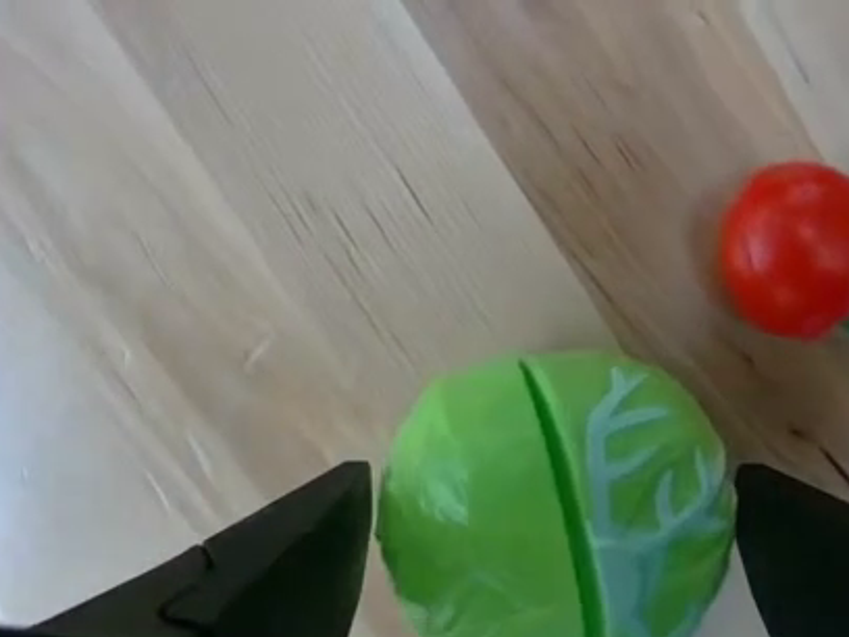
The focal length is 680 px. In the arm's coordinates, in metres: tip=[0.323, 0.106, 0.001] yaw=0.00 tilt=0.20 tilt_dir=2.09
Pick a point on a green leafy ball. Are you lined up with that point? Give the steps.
Green leafy ball: pixel (554, 508)
Spot straight below the gripper: (569, 498)
Gap right in the picture ≈ -0.001 m
Gap up in the picture ≈ 0.007 m
Picture right, in the arm's axes = (cos(yaw), sin(yaw)) = (cos(0.00), sin(0.00)) = (1.000, 0.000)
Picture up, in the arm's axes = (-sin(yaw), cos(yaw)) = (0.000, 1.000)
Move = gap right × picture right + gap up × picture up = -0.001 × (1.000, 0.000) + 0.007 × (0.000, 1.000) = (-0.001, 0.007) m
Goal = tip + move = (0.323, 0.106) + (-0.001, 0.007) = (0.322, 0.113) m
Length of the move = √((-0.001)² + 0.007²) = 0.007 m
Lined up (within 0.02 m)? 0.007 < 0.02, so yes
